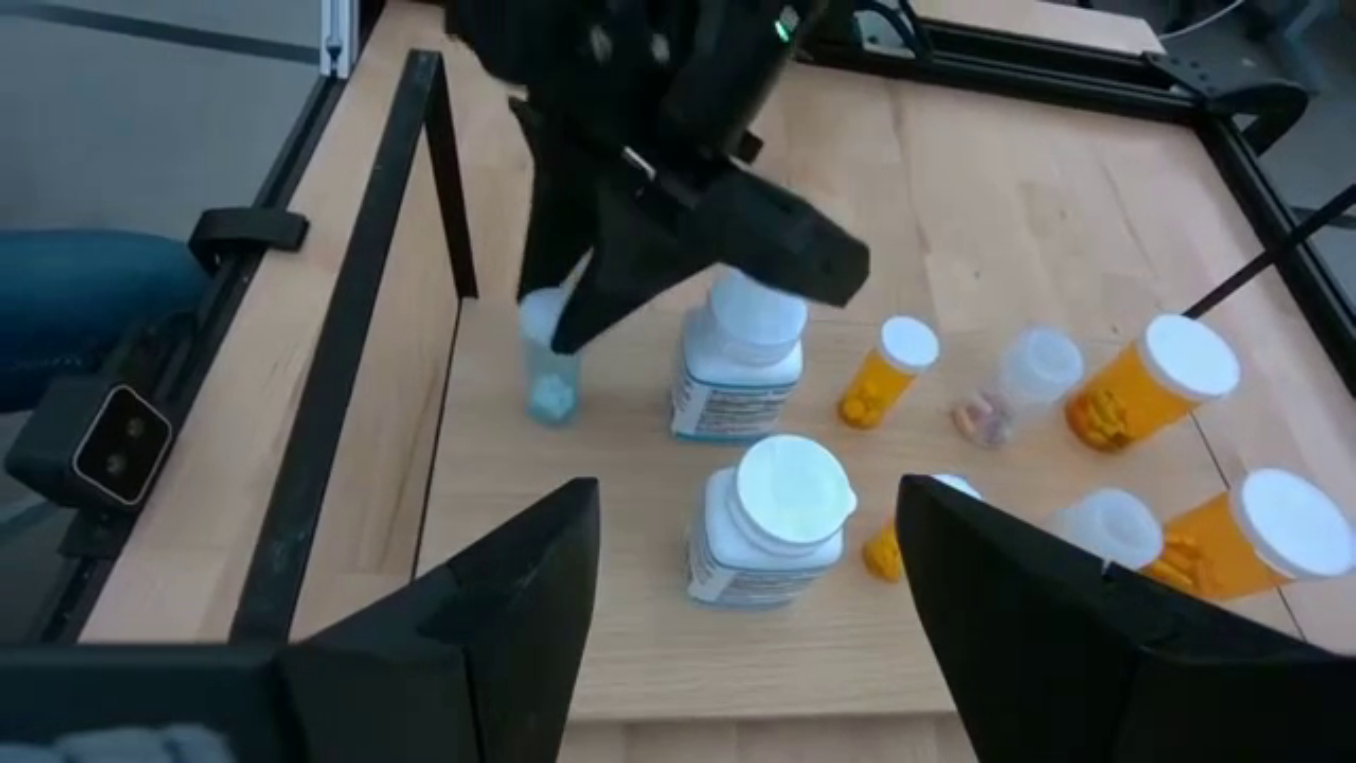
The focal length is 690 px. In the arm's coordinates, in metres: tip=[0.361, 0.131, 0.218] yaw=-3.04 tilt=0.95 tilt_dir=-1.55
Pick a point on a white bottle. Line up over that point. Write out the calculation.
White bottle: pixel (742, 363)
Where the gripper would land: (653, 699)
Gap right in the image ≈ 0.026 m
Gap up in the image ≈ 0.112 m
Image right, in the arm's axes = (cos(yaw), sin(yaw)) = (cos(-3.04), sin(-3.04)) = (-0.995, -0.101)
Image up, in the arm's axes = (-sin(yaw), cos(yaw)) = (0.101, -0.995)
Move = gap right × image right + gap up × image up = 0.026 × (-0.995, -0.101) + 0.112 × (0.101, -0.995) = (-0.015, -0.114) m
New position = tip + move = (0.361, 0.131) + (-0.015, -0.114) = (0.346, 0.017) m
Length of the move = √((-0.015)² + (-0.114)²) = 0.115 m
Lined up already (within 0.02 m)? 0.115 ≥ 0.02, so no
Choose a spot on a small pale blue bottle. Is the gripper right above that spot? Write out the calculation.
Small pale blue bottle: pixel (554, 369)
Where the gripper would land: (653, 699)
Gap right in the image ≈ -0.049 m
Gap up in the image ≈ 0.121 m
Image right, in the arm's axes = (cos(yaw), sin(yaw)) = (cos(-3.04), sin(-3.04)) = (-0.995, -0.101)
Image up, in the arm's axes = (-sin(yaw), cos(yaw)) = (0.101, -0.995)
Move = gap right × image right + gap up × image up = -0.049 × (-0.995, -0.101) + 0.121 × (0.101, -0.995) = (0.061, -0.115) m
New position = tip + move = (0.361, 0.131) + (0.061, -0.115) = (0.422, 0.016) m
Length of the move = √(0.061² + (-0.115)²) = 0.130 m
Lined up (within 0.02 m)? 0.130 ≥ 0.02, so no
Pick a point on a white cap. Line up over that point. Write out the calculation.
White cap: pixel (1189, 357)
Where the gripper would land: (653, 699)
Gap right in the image ≈ 0.238 m
Gap up in the image ≈ 0.141 m
Image right, in the arm's axes = (cos(yaw), sin(yaw)) = (cos(-3.04), sin(-3.04)) = (-0.995, -0.101)
Image up, in the arm's axes = (-sin(yaw), cos(yaw)) = (0.101, -0.995)
Move = gap right × image right + gap up × image up = 0.238 × (-0.995, -0.101) + 0.141 × (0.101, -0.995) = (-0.223, -0.164) m
New position = tip + move = (0.361, 0.131) + (-0.223, -0.164) = (0.138, -0.033) m
Length of the move = √((-0.223)² + (-0.164)²) = 0.277 m
Lined up already (within 0.02 m)? 0.277 ≥ 0.02, so no
